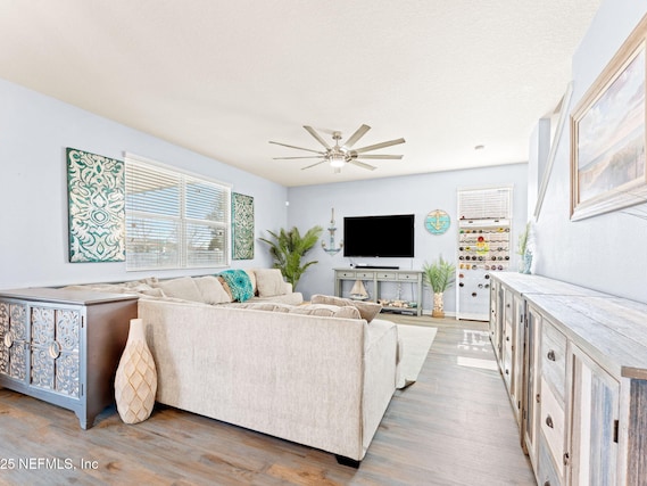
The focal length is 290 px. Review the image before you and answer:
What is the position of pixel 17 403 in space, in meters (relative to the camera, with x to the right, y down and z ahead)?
(-2.28, 1.20, 2.29)

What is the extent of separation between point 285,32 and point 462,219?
14.1 feet

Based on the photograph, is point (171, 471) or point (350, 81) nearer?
point (171, 471)

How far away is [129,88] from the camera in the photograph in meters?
2.68

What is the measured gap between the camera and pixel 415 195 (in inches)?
216

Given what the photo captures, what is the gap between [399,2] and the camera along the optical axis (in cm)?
167

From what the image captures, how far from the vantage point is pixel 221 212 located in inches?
196

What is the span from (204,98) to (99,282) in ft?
7.42

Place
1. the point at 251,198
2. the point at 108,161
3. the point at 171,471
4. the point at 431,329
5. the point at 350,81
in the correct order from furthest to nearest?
the point at 251,198 > the point at 431,329 > the point at 108,161 > the point at 350,81 > the point at 171,471

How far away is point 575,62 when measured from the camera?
2045 mm

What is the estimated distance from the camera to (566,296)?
146 cm

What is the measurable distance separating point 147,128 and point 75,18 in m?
1.78

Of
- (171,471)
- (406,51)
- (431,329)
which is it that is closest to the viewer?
(171,471)

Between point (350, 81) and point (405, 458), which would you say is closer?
point (405, 458)

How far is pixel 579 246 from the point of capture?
1.92m

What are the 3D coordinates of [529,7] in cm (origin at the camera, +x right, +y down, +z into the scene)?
(123, -140, 167)

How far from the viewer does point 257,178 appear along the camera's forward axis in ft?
18.9

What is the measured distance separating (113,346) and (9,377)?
3.24 ft

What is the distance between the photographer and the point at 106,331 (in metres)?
2.08

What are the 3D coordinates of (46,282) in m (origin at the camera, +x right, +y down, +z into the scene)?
(-2.61, 0.38, 2.88)

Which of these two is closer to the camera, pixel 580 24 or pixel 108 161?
pixel 580 24

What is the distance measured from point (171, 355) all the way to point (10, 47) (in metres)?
2.49

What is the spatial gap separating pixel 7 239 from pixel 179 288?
1.48m
